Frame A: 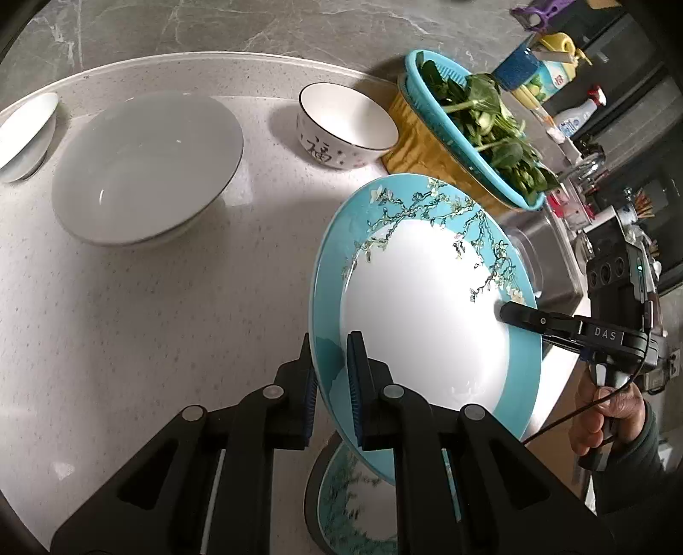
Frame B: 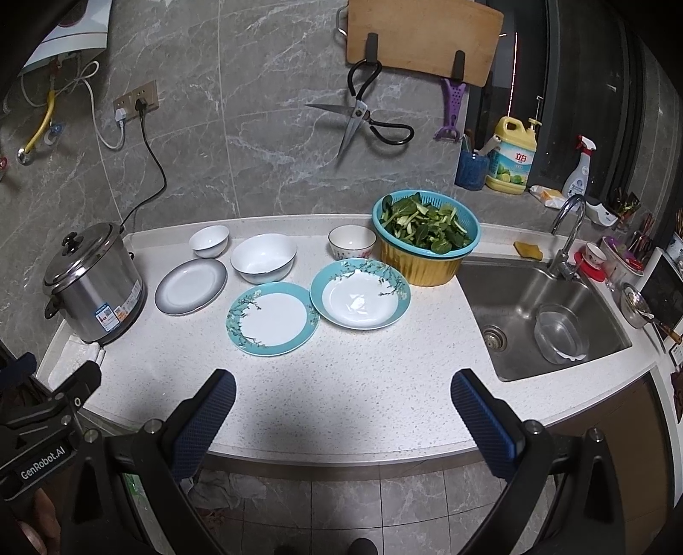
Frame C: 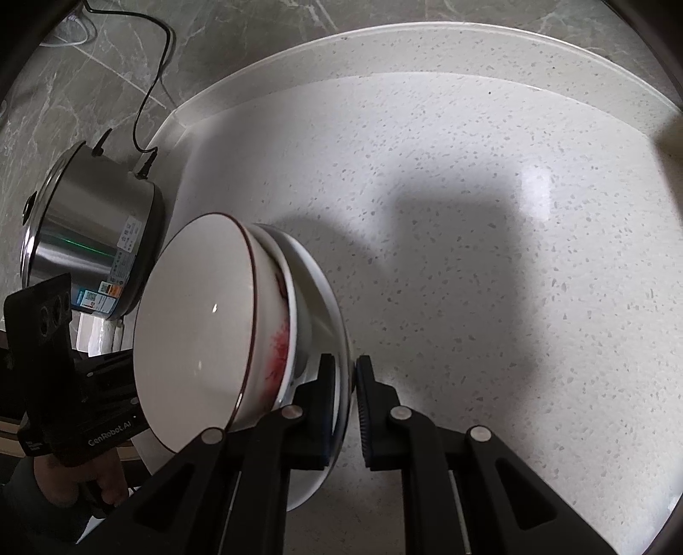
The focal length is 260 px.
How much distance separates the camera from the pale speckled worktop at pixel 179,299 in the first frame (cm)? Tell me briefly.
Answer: Roughly 18.2 cm from the viewpoint.
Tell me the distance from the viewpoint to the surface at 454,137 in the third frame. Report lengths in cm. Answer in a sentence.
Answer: It's 15.4 cm away.
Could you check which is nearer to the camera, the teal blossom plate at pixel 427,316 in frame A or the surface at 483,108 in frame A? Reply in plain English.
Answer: Looks like the teal blossom plate at pixel 427,316 in frame A.
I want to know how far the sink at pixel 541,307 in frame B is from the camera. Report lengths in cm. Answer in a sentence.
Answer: The sink at pixel 541,307 in frame B sits about 97.0 cm away.
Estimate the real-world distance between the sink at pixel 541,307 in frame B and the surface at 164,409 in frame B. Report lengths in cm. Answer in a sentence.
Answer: My estimate is 145.7 cm.
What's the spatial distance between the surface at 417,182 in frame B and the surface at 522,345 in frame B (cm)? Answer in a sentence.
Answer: My estimate is 77.0 cm.
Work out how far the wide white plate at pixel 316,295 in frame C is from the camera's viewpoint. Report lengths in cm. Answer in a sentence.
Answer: Its depth is about 12.1 cm.
